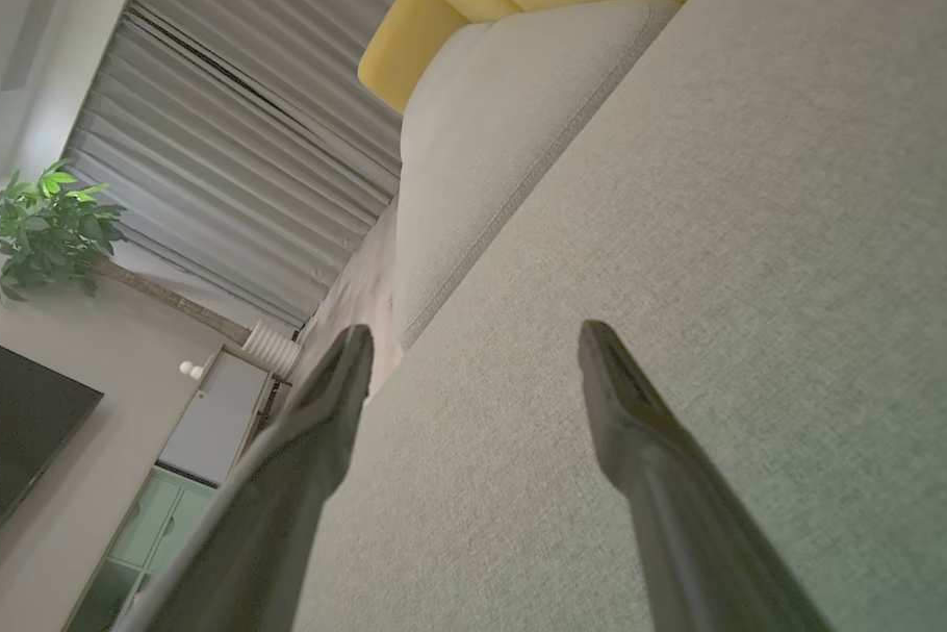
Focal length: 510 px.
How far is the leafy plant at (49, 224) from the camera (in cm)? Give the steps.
Actual size: about 66.8 cm
Endpoints: (46, 170), (54, 282)
Size in the image = sqrt((54 - 46)^2 + (282 - 170)^2) = 112 px
Distance from the camera = focal length * actual size / size in the image = 510 * 66.8 / 112 = 304.2 cm
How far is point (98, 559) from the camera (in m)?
1.864
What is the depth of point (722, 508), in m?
0.067
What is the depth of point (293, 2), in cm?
323.0
